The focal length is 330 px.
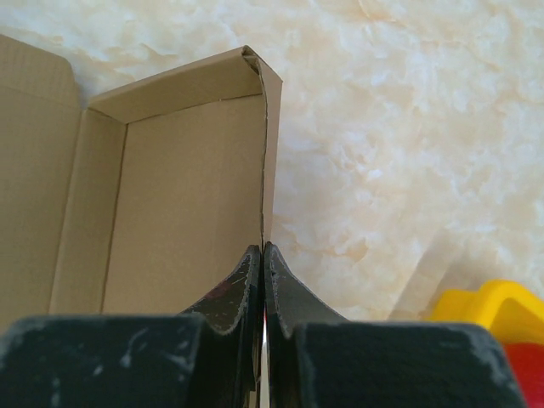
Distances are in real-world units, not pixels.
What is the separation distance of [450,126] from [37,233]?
0.326 meters

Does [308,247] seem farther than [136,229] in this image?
Yes

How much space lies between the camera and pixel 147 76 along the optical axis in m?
0.245

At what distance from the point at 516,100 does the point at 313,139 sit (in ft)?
0.683

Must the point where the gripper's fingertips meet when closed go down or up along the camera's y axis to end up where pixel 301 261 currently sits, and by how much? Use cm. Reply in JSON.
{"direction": "down", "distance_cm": 2.2}

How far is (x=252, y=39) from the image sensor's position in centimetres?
26.4

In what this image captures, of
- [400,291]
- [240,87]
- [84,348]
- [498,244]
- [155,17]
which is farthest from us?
[498,244]

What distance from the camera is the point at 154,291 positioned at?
0.663ft

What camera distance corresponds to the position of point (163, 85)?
18.4 cm

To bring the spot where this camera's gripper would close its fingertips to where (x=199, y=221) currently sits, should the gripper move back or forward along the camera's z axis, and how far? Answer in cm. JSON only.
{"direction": "forward", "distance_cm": 3.9}

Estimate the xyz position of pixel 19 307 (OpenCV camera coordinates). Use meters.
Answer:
(-0.146, 0.058, 0.190)

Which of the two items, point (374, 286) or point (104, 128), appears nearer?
point (104, 128)

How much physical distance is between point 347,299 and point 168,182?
0.163m

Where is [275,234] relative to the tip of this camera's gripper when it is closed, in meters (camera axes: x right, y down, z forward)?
(0.007, 0.001, 0.108)

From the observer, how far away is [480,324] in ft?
0.709

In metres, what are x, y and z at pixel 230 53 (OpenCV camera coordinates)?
(-0.019, -0.071, 0.153)

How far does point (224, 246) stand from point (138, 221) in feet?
0.255

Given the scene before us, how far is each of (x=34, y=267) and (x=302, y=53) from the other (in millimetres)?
243

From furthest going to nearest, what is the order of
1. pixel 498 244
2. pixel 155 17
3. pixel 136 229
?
pixel 498 244 > pixel 155 17 > pixel 136 229

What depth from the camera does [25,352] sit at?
0.103 feet

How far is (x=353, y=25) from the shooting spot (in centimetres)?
28.2

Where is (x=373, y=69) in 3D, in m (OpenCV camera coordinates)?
(0.087, -0.118, 0.283)

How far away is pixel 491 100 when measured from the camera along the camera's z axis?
30.6cm

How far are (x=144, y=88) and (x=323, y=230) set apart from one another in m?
0.161

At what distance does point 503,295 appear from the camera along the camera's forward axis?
0.221 metres

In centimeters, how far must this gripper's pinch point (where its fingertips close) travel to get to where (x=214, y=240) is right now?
4.1

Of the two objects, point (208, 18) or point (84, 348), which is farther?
point (208, 18)
